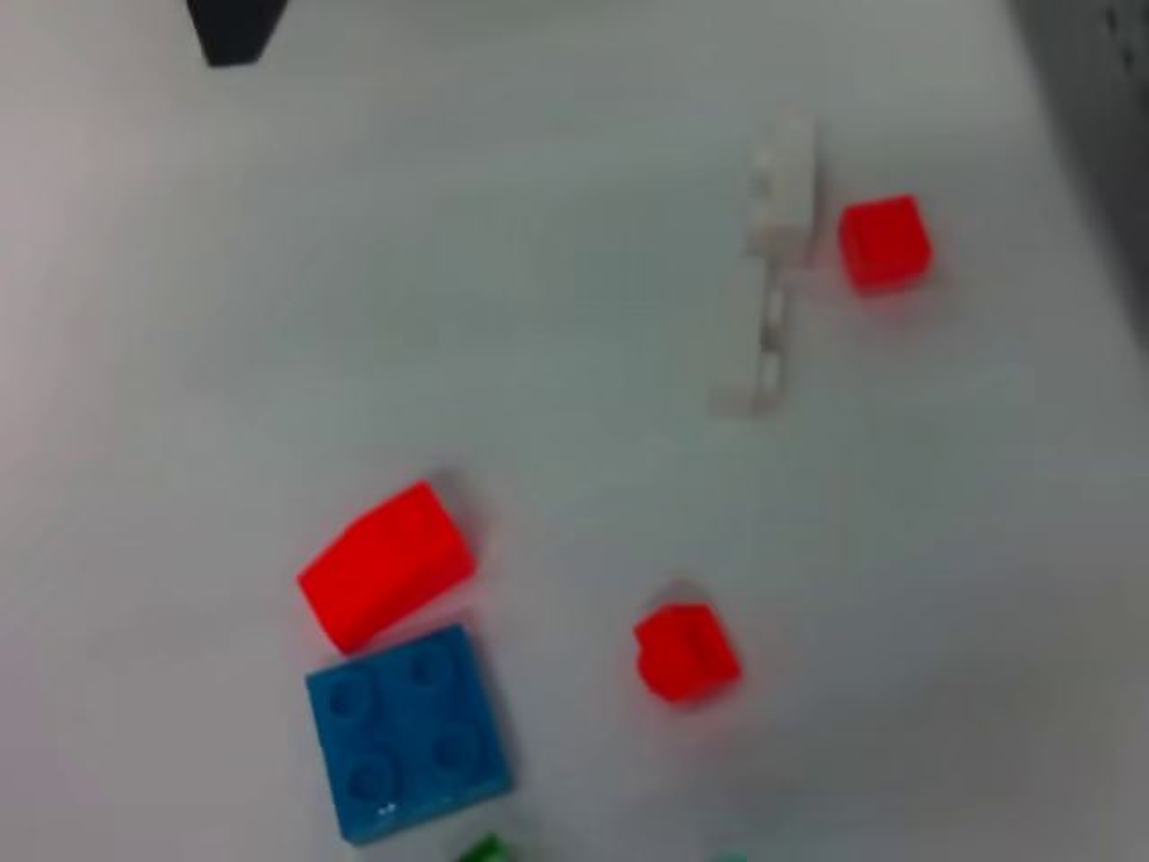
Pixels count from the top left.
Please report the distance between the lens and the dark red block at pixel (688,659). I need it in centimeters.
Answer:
It's about 20.0 cm away.
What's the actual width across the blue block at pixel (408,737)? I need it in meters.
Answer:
Around 0.030 m, I'd say.
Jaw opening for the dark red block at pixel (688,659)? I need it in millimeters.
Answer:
It's about 17 mm across.
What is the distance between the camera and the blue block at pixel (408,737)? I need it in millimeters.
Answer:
Depth: 197 mm.
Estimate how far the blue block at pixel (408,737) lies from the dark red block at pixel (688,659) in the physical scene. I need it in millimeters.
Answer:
Around 53 mm.
